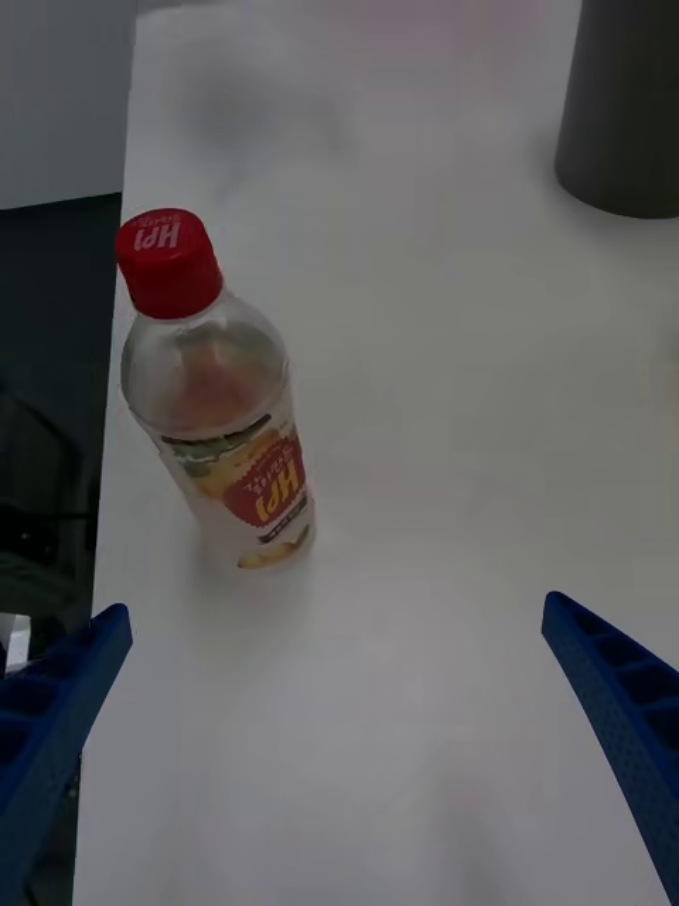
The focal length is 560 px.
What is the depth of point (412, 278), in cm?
46.5
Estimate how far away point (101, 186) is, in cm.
182.3
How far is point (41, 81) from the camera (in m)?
1.521
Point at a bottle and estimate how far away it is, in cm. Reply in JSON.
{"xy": [212, 404], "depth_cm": 20.3}
